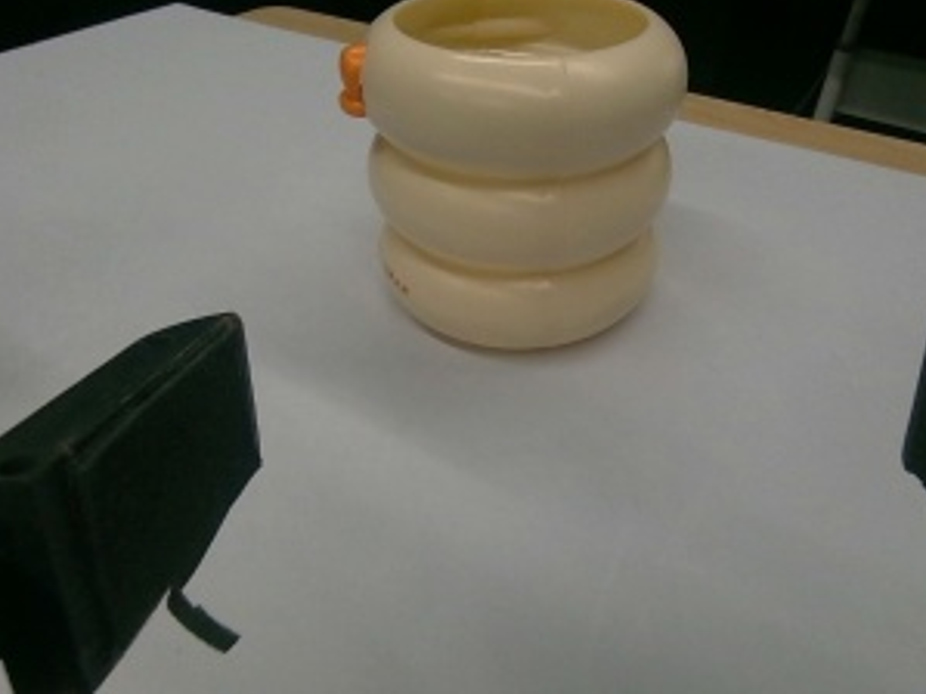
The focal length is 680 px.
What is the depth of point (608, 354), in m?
0.234
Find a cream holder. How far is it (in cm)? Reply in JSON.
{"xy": [515, 82], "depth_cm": 17.3}
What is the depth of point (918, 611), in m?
0.164
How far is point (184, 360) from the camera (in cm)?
7.5
